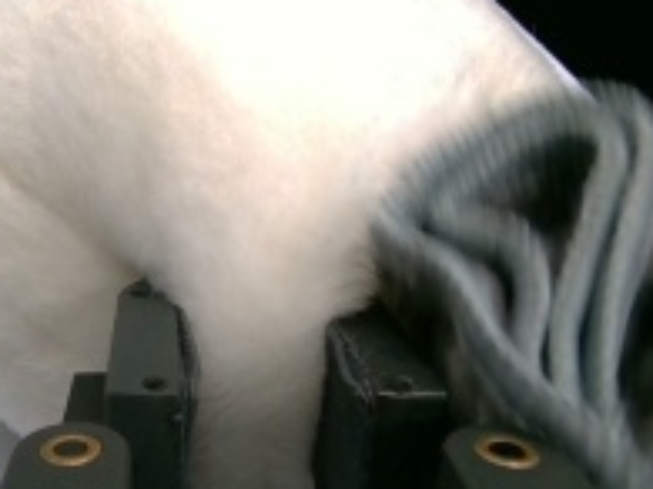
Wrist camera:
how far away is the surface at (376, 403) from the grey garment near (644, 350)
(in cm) 4cm.
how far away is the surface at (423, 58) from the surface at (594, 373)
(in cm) 4cm.
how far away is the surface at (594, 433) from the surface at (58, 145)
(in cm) 7cm.
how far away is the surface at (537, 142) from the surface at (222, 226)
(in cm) 4cm.
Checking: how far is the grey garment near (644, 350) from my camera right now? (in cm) 9cm.
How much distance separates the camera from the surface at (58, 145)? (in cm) 9cm.
